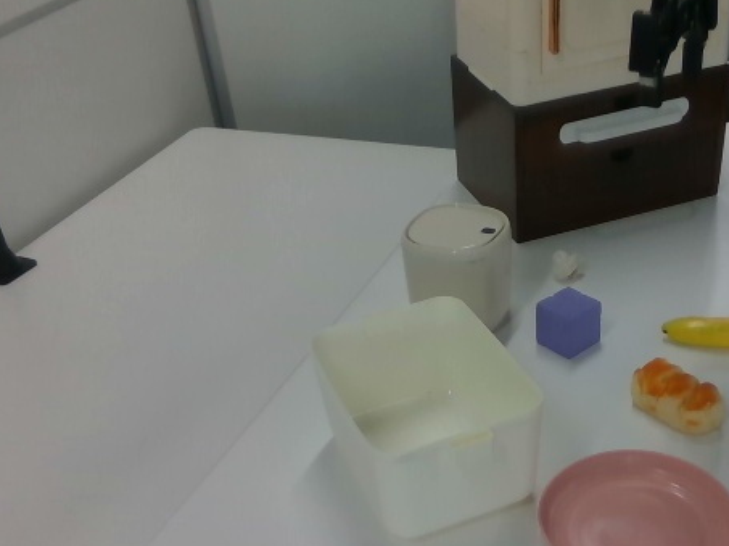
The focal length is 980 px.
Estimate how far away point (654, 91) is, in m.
1.03
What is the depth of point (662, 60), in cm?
101.0
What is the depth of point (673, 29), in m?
1.00
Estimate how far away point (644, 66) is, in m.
1.00
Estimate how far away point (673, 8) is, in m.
0.99
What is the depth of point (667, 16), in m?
0.99
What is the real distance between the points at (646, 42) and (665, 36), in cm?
4.3
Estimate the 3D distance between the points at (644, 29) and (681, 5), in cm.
6.1
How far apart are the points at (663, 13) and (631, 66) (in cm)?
5.9
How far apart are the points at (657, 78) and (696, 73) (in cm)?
9.8
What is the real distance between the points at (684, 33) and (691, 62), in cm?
6.5
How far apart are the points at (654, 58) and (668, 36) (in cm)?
4.0
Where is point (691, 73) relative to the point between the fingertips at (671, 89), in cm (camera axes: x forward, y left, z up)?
2.3, -2.7, 2.5
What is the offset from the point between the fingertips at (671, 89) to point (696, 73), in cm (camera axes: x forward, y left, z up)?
1.9, -3.1, 2.4
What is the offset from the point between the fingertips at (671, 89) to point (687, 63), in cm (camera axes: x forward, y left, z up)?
1.9, -2.2, 3.4
